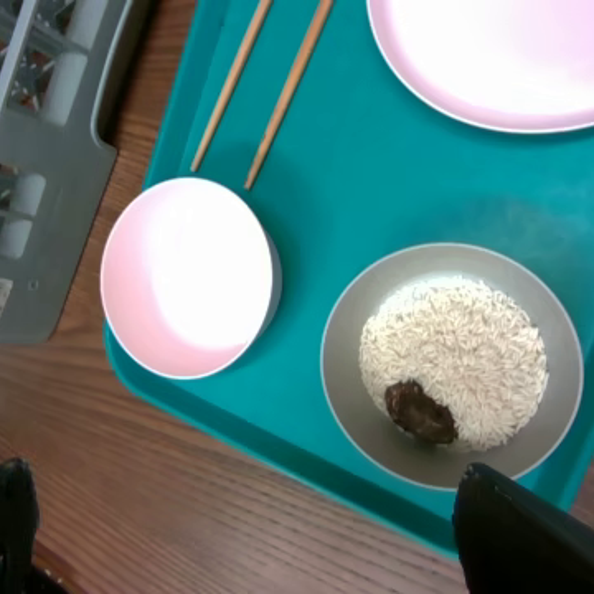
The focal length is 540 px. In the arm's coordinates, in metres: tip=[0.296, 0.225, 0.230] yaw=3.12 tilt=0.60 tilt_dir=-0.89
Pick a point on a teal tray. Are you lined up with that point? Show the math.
Teal tray: pixel (388, 179)
Where the gripper would land if lowered straight down: (403, 364)
Error right in the image ≈ -0.010 m
Error up in the image ≈ 0.108 m
Image right, in the arm's axes = (cos(yaw), sin(yaw)) = (cos(3.12), sin(3.12)) = (-1.000, 0.022)
Image up, in the arm's axes = (-sin(yaw), cos(yaw)) = (-0.022, -1.000)
Move = error right × image right + error up × image up = -0.010 × (-1.000, 0.022) + 0.108 × (-0.022, -1.000) = (0.008, -0.108) m
New position = tip + move = (0.296, 0.225) + (0.008, -0.108) = (0.304, 0.117) m
Length of the move = √(0.008² + (-0.108)²) = 0.108 m
Lined up (within 0.02 m)? 0.108 ≥ 0.02, so no
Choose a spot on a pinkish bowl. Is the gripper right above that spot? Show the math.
Pinkish bowl: pixel (190, 264)
Where the gripper would land if lowered straight down: (403, 364)
Error right in the image ≈ -0.139 m
Error up in the image ≈ 0.059 m
Image right, in the arm's axes = (cos(yaw), sin(yaw)) = (cos(3.12), sin(3.12)) = (-1.000, 0.022)
Image up, in the arm's axes = (-sin(yaw), cos(yaw)) = (-0.022, -1.000)
Move = error right × image right + error up × image up = -0.139 × (-1.000, 0.022) + 0.059 × (-0.022, -1.000) = (0.138, -0.062) m
New position = tip + move = (0.296, 0.225) + (0.138, -0.062) = (0.434, 0.163) m
Length of the move = √(0.138² + (-0.062)²) = 0.151 m
Lined up (within 0.02 m)? 0.151 ≥ 0.02, so no
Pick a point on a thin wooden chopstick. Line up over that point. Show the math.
Thin wooden chopstick: pixel (307, 47)
Where the gripper would land if lowered straight down: (403, 364)
Error right in the image ≈ -0.060 m
Error up in the image ≈ 0.194 m
Image right, in the arm's axes = (cos(yaw), sin(yaw)) = (cos(3.12), sin(3.12)) = (-1.000, 0.022)
Image up, in the arm's axes = (-sin(yaw), cos(yaw)) = (-0.022, -1.000)
Move = error right × image right + error up × image up = -0.060 × (-1.000, 0.022) + 0.194 × (-0.022, -1.000) = (0.056, -0.195) m
New position = tip + move = (0.296, 0.225) + (0.056, -0.195) = (0.352, 0.030) m
Length of the move = √(0.056² + (-0.195)²) = 0.203 m
Lined up before the move (within 0.02 m)? 0.203 ≥ 0.02, so no
